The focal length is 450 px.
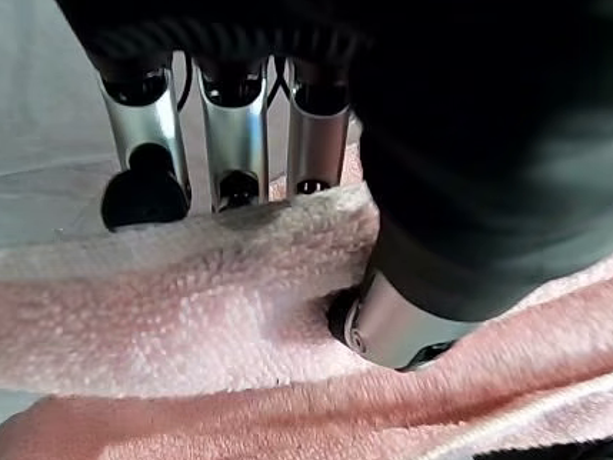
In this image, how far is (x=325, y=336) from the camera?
12.7 cm

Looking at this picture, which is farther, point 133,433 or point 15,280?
point 133,433

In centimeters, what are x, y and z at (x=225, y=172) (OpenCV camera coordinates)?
(-2.6, -1.8, 14.4)

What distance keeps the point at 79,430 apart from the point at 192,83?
15.7 centimetres

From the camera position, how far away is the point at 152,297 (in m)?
0.108

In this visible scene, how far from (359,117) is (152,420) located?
137 mm

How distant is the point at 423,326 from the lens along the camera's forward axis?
0.288 ft

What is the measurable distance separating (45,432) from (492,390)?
16.2 cm

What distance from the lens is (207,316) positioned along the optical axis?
11.4 cm

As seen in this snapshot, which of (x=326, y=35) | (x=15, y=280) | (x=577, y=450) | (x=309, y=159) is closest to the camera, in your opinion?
(x=326, y=35)

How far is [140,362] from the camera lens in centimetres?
10.9

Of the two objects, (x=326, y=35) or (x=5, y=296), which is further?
(x=5, y=296)

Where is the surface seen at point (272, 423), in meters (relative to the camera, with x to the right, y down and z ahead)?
(-0.012, 0.068, 0.150)

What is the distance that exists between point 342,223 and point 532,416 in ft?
0.334

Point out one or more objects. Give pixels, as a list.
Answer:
- cloth (192,402)

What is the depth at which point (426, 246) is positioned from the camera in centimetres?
6.8

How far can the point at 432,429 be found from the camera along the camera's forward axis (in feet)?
0.485

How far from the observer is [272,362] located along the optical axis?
5.00 inches
